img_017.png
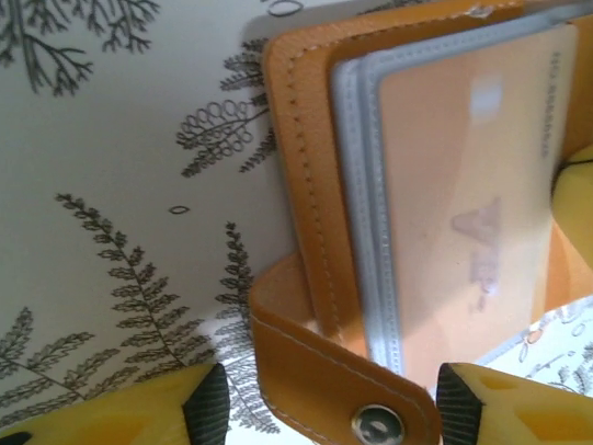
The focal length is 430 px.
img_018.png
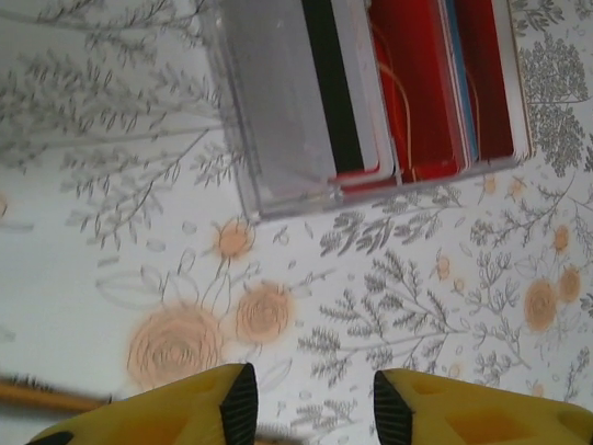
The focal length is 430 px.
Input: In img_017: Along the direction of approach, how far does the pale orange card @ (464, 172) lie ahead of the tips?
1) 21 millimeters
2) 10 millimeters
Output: 1
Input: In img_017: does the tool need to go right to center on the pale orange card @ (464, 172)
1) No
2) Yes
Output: 2
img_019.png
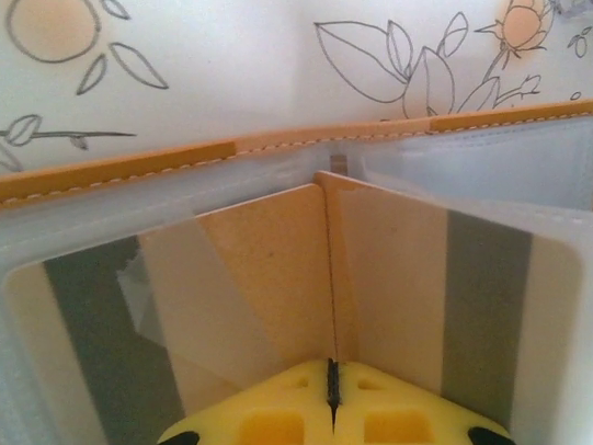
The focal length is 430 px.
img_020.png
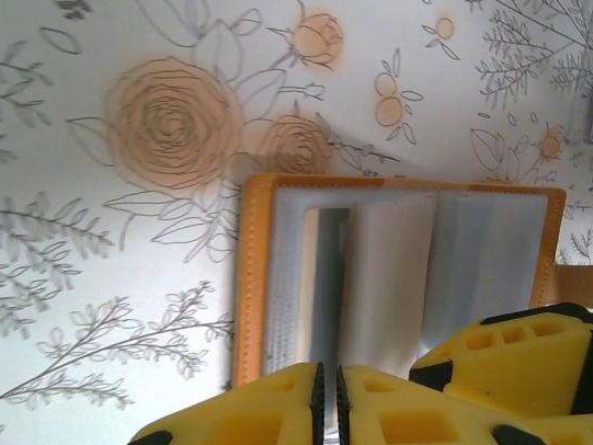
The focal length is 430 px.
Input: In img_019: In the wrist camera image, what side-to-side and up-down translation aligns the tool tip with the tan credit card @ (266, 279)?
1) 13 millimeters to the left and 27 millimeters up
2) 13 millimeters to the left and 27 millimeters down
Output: 1
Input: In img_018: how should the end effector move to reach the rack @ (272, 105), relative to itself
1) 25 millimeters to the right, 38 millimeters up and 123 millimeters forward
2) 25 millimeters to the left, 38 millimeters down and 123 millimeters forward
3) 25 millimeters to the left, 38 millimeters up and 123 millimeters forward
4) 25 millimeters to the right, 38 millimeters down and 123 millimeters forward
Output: 3
